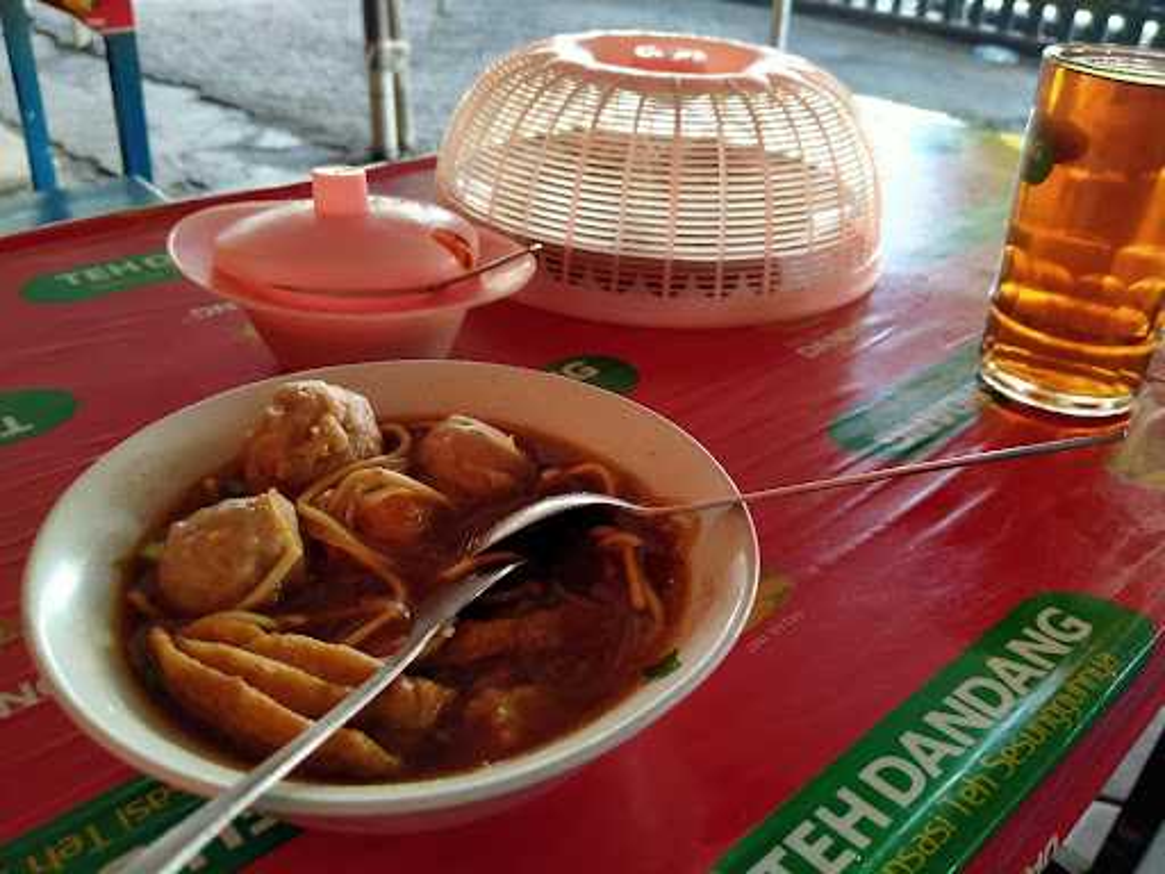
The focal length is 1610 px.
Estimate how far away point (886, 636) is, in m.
0.465
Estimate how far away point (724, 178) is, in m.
0.641
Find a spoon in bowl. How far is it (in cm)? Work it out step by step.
Pixel: (774, 492)
Opposite edges: (474, 538), (1125, 433)
Apparent size = √((1125 - 474)² + (538 - 433)²) = 659 px
True size ≈ 17.8 cm
Depth = focal length × true size / apparent size = 1610 × 17.8 / 659 = 43.5 cm
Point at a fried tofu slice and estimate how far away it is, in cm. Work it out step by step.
Pixel: (319, 674)
Opposite edges: (185, 631), (440, 713)
Apparent size = √((440 - 185)² + (713 - 631)²) = 268 px
True size ≈ 6.5 cm
Depth = focal length × true size / apparent size = 1610 × 6.5 / 268 = 39.0 cm
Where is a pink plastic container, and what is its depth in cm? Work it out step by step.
Pixel: (346, 269)
Opposite edges: (174, 256), (524, 283)
Apparent size = √((524 - 174)² + (283 - 256)²) = 351 px
True size ≈ 12.1 cm
Depth = focal length × true size / apparent size = 1610 × 12.1 / 351 = 55.5 cm
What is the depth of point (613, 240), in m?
0.645
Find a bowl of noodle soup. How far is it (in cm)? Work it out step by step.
Pixel: (351, 602)
Opposite edges: (30, 615), (754, 561)
Apparent size = √((754 - 30)² + (615 - 561)²) = 726 px
True size ≈ 18.9 cm
Depth = focal length × true size / apparent size = 1610 × 18.9 / 726 = 41.9 cm
